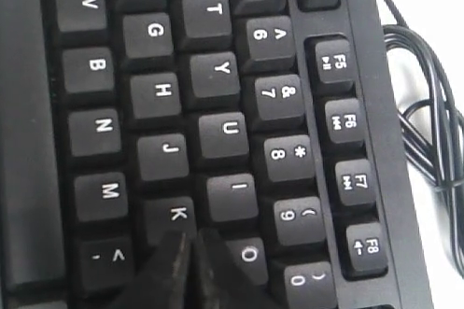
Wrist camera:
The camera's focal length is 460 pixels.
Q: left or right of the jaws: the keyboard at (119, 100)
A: Left
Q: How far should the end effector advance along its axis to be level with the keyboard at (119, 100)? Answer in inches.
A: 1.4 inches
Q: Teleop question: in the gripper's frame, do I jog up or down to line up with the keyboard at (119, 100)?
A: Up
